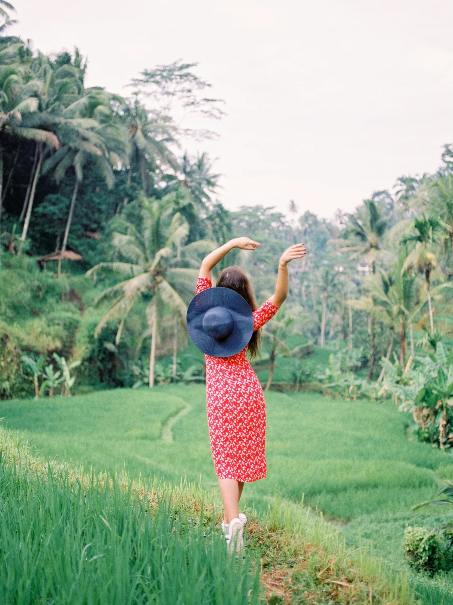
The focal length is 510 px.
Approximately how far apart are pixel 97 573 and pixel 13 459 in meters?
2.18

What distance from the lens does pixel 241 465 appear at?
8.81ft

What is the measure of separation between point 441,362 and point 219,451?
10.0 metres

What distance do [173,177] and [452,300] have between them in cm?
1791

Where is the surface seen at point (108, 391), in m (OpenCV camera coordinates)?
(-4.08, 3.10, 17.75)

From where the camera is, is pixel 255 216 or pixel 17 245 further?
pixel 255 216

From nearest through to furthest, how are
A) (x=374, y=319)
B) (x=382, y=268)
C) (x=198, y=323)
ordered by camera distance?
(x=198, y=323) → (x=374, y=319) → (x=382, y=268)

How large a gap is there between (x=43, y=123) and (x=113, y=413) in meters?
15.3

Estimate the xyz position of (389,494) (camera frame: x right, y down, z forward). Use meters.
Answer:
(2.43, 2.85, 7.61)

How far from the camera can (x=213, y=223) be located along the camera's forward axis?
103ft

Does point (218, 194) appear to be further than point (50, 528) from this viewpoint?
Yes

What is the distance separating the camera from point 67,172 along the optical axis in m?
27.2

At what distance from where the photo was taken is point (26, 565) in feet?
5.66

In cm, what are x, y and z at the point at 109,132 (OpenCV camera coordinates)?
(-603, -874, 2634)

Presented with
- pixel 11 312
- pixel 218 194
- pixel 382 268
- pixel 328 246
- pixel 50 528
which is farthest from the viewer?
pixel 328 246

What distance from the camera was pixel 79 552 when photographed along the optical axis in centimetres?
184

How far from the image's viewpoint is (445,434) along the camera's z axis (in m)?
11.1

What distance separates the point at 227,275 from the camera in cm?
295

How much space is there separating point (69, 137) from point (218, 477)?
79.4ft

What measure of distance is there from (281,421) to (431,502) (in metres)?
10.3

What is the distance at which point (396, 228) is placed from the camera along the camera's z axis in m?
27.1

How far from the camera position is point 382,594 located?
6.92 feet

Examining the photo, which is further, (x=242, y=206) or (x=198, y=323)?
(x=242, y=206)
